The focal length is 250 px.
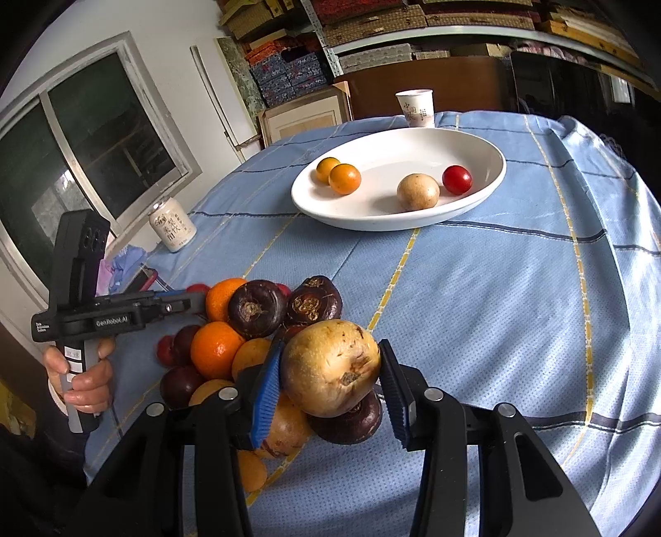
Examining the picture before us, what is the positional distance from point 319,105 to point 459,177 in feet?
4.360

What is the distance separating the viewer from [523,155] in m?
0.263

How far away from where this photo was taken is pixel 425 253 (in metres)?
0.203

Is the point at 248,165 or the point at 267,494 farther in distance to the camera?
the point at 248,165

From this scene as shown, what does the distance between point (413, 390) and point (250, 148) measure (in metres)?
1.783

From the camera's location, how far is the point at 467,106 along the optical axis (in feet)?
2.856

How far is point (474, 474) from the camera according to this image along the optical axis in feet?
0.282

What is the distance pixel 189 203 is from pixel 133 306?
54.76 inches

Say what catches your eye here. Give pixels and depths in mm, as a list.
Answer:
- cup [415,106]: 373 mm
- tan round fruit [330,365]: 98 mm
- blue-clothed table [474,290]: 164 mm
- can [171,225]: 361 mm

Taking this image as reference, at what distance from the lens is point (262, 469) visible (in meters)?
0.110

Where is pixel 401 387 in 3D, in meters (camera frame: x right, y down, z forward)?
(0.025, 0.038, 0.084)

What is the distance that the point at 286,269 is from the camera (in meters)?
0.248

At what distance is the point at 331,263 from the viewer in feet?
0.759

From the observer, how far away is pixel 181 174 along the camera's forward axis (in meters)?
1.234

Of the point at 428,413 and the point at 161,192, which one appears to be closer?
the point at 428,413

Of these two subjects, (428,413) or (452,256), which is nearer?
(428,413)

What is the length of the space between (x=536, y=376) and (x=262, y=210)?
1.265 ft

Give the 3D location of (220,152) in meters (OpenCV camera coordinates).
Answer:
(-0.696, -0.802, 1.322)
